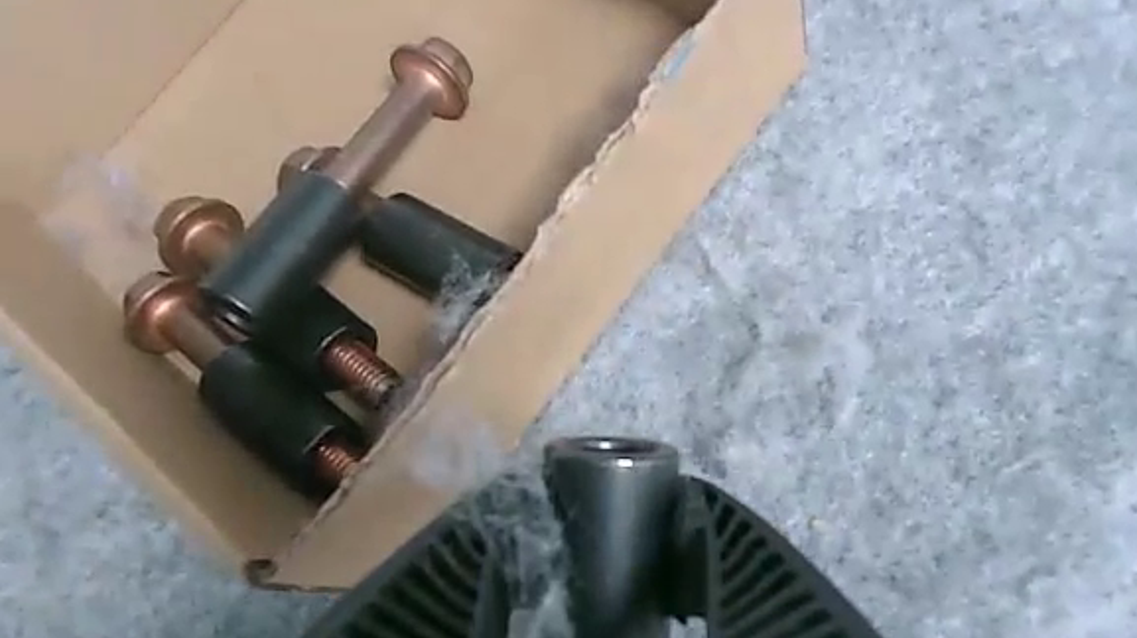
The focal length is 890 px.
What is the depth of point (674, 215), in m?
0.190
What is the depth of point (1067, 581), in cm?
16.0
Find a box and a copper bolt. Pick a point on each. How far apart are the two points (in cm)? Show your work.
Box: at (203, 24), depth ~ 24.9 cm
Copper bolt: at (430, 69), depth ~ 21.1 cm
Offset in the image plane ~ 7.6 cm
Depth offset = 24.9 - 21.1 = 3.8 cm
Distance = sqrt(offset in the image plane**2 + depth offset**2) = sqrt(7.6**2 + 3.8**2) = 8.5 cm
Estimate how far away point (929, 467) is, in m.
0.172
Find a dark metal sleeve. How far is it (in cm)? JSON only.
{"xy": [611, 487], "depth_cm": 11.2}
